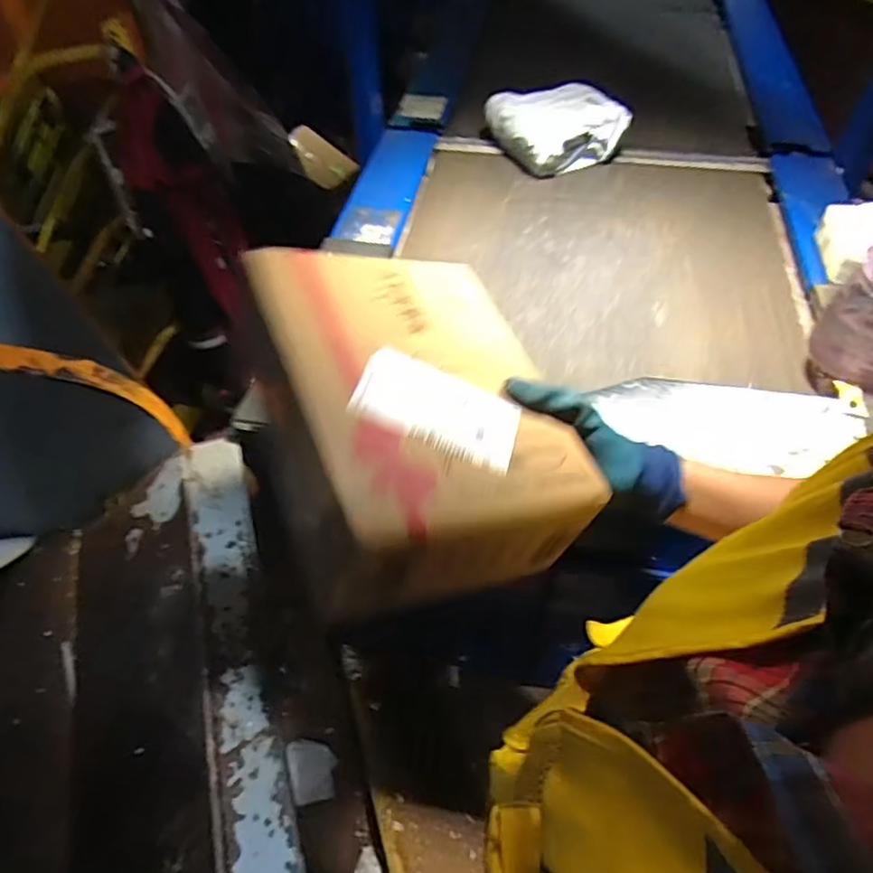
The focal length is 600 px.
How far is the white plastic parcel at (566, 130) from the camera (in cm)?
120.3
